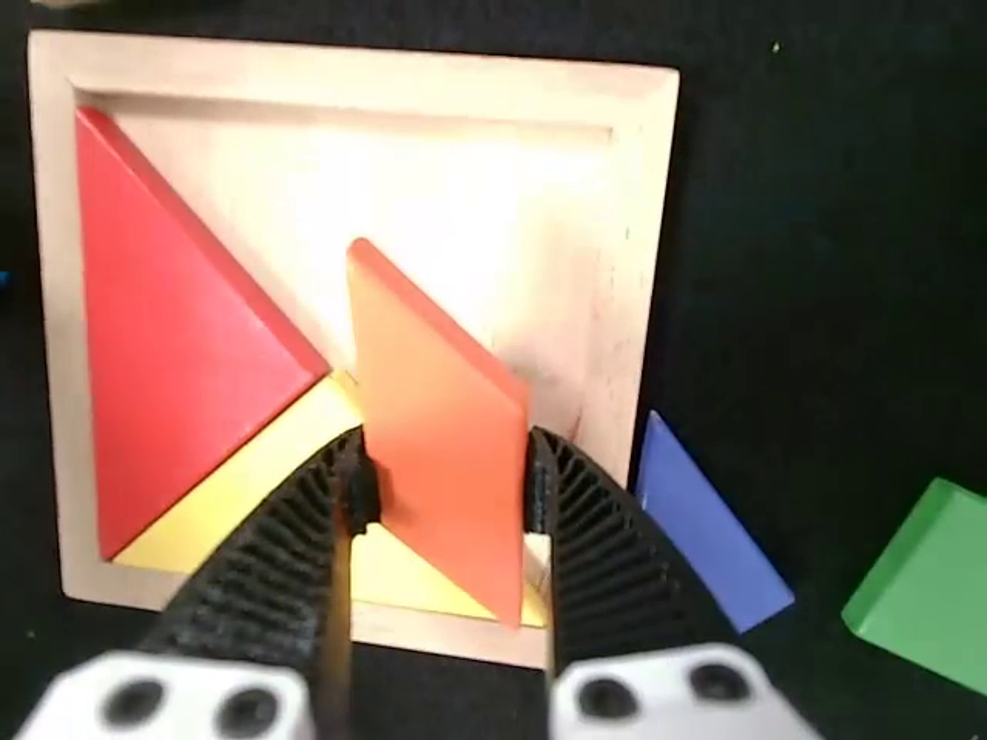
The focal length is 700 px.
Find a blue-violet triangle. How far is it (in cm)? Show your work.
Position in the image: (702, 523)
Opposite edges: (643, 451), (769, 617)
Size in the image = √((769 − 643)² + (617 − 451)²) = 208 px
True size ≈ 4.6 cm
Depth = focal length × true size ÷ size in the image = 700 × 4.6 ÷ 208 = 15.5 cm
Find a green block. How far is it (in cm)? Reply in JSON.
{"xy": [926, 595], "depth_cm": 13.9}
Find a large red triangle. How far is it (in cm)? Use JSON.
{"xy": [170, 355], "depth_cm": 14.7}
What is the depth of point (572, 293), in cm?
14.1
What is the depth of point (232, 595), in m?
0.089
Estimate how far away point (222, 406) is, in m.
0.148
